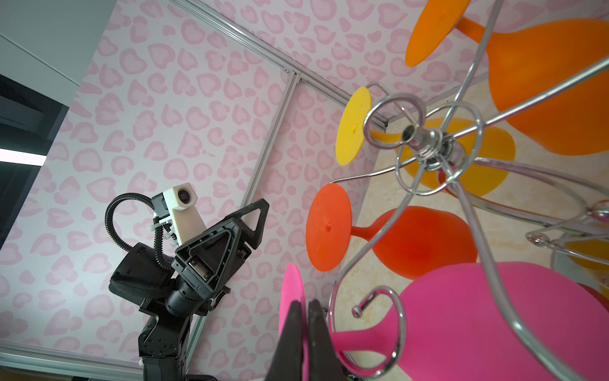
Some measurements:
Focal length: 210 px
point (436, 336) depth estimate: 11.1 cm.
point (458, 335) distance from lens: 10.7 cm.
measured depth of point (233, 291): 73.8 cm.
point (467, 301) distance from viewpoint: 11.4 cm.
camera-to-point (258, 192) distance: 75.9 cm.
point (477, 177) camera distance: 22.8 cm.
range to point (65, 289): 60.5 cm.
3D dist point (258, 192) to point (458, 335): 69.6 cm.
